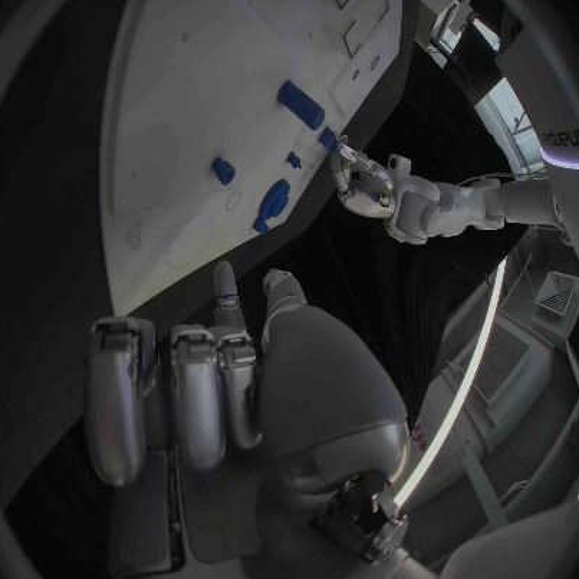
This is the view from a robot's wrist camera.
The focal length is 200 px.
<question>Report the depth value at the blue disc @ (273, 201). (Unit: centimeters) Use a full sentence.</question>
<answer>Looking through the camera, the blue disc @ (273, 201) is about 28 centimeters away.</answer>
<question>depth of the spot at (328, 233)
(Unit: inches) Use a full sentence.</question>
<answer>The z-distance from the camera to the spot at (328, 233) is 40 inches.</answer>
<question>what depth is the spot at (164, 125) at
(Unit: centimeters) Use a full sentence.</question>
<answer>Measured from the camera, the spot at (164, 125) is 7 centimeters away.</answer>
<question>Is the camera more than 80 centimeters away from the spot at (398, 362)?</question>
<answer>Yes.</answer>
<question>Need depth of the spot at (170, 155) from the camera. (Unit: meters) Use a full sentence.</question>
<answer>From the lens, the spot at (170, 155) is about 0.09 meters away.</answer>
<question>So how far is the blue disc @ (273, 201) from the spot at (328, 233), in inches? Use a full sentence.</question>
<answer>A straight line from the blue disc @ (273, 201) to the spot at (328, 233) would be 31 inches long.</answer>
